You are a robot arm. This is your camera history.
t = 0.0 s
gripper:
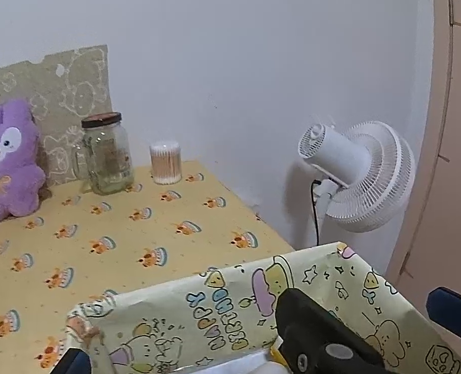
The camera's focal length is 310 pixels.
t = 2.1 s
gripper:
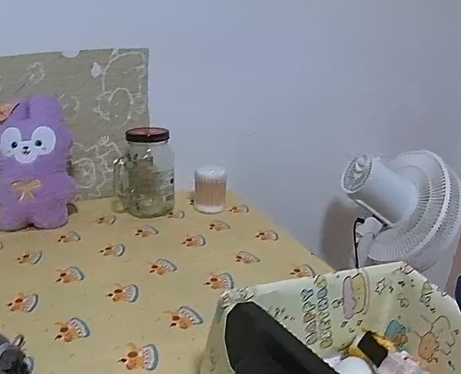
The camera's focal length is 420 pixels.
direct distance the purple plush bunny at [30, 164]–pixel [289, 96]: 0.54 meters
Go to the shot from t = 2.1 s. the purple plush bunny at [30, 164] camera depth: 0.58 meters
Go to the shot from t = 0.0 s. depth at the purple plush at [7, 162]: 0.44 meters
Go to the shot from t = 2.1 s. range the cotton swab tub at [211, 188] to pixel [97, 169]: 0.21 meters
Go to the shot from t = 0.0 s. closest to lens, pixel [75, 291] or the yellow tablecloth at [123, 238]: pixel [75, 291]
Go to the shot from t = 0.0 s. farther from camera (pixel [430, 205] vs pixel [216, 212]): pixel [430, 205]
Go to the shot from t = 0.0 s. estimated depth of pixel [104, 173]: 0.51 meters
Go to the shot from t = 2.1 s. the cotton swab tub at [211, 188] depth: 0.71 meters
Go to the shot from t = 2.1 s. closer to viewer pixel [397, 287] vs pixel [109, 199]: pixel [397, 287]
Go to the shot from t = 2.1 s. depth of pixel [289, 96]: 0.87 meters
